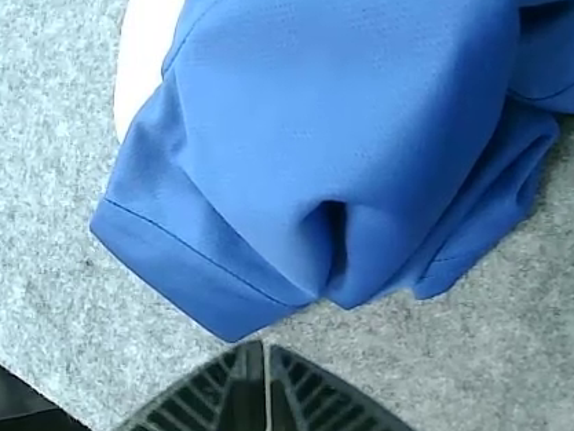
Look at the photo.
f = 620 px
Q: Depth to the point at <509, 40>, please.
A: 13.8cm
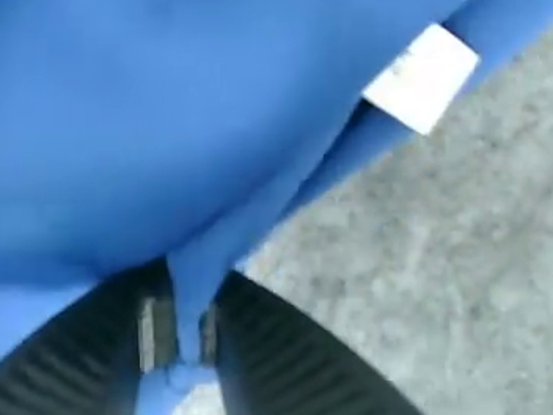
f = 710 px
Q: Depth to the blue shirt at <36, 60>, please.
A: 12.0cm
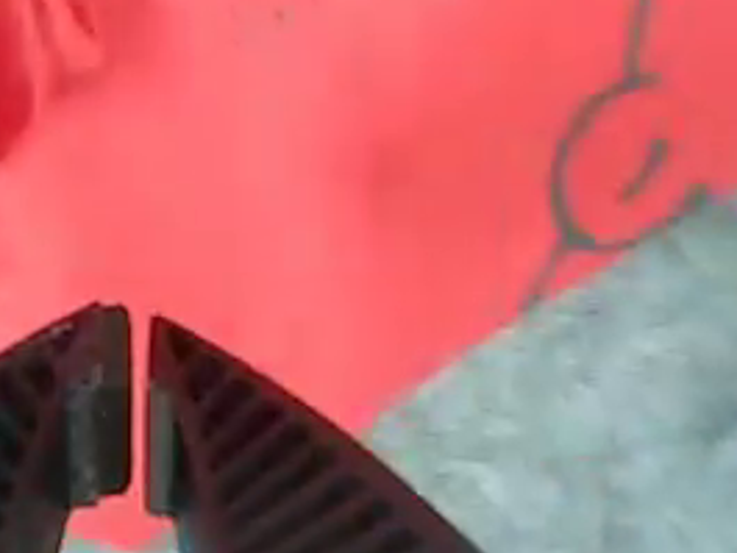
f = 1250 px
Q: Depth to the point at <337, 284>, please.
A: 20.8cm
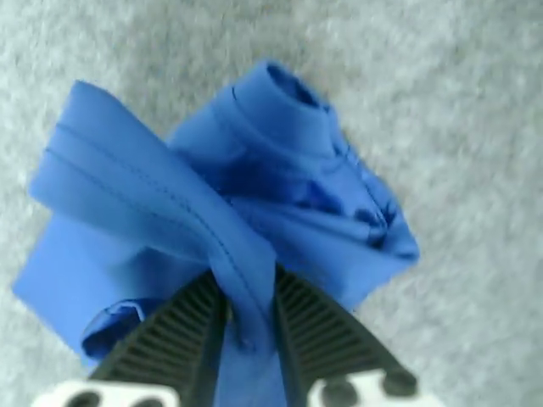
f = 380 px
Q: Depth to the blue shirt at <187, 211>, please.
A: 11.2cm
